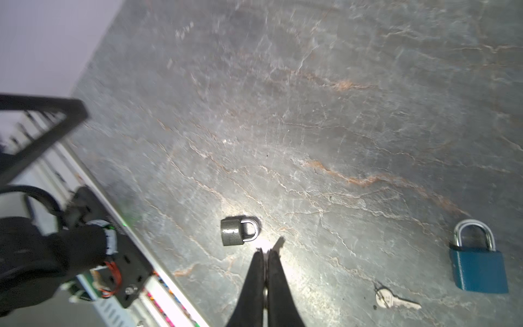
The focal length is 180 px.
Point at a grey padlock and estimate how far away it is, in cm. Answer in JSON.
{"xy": [236, 230], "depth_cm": 23.8}
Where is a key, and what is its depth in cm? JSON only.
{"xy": [396, 301], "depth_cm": 20.0}
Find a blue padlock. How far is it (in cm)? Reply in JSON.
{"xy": [478, 269], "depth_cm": 17.5}
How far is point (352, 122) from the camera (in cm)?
22.7
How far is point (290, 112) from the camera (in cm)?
24.7
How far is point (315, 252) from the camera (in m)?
0.225
